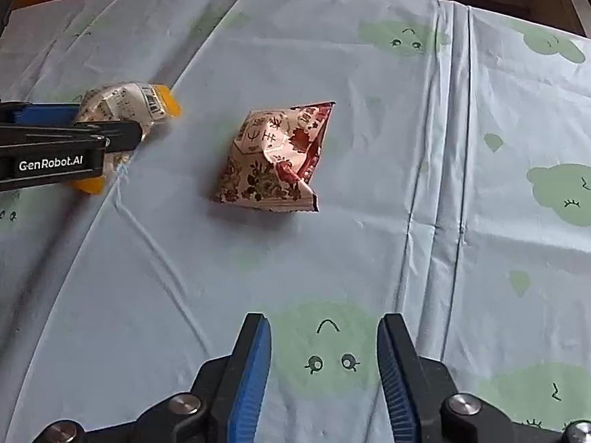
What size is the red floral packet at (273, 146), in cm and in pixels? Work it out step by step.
True size ≈ 5.3 cm
Edge pixels: (264, 209), (280, 109)
Apparent size = √((280 − 264)² + (209 − 109)²) = 101 px
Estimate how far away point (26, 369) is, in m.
0.171
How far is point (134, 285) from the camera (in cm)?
19.4
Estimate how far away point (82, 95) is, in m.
0.283
